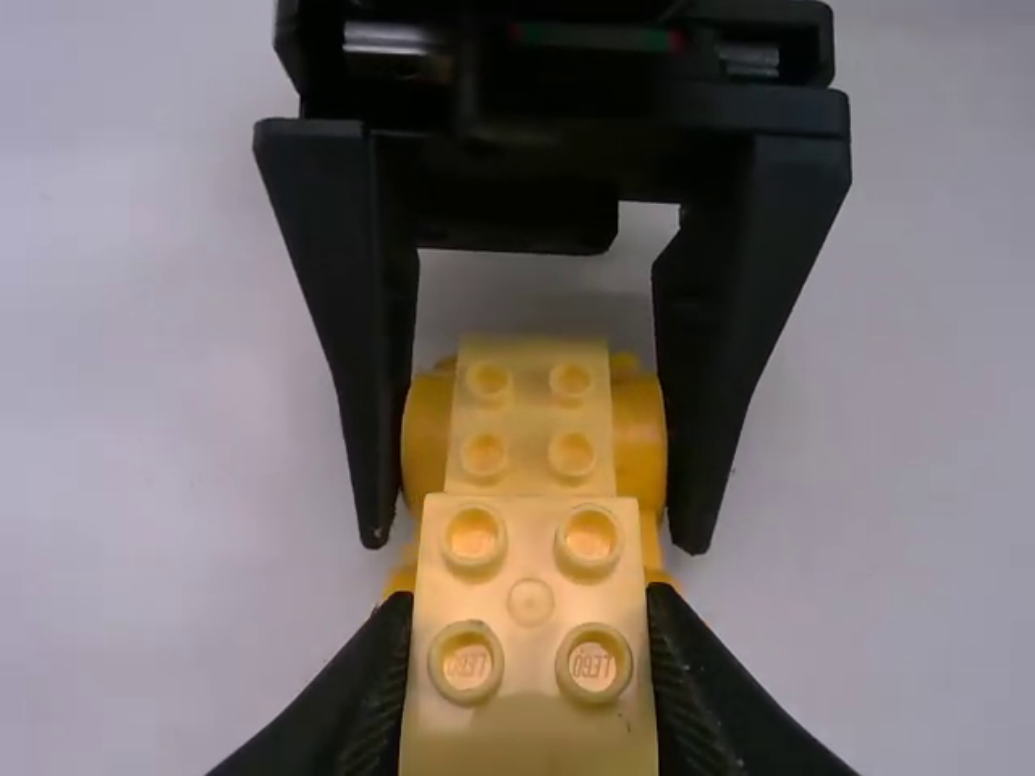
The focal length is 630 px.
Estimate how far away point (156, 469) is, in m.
0.165
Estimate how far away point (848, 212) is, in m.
0.209
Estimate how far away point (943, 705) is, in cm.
13.0
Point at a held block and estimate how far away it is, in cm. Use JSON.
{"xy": [532, 726], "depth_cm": 7.7}
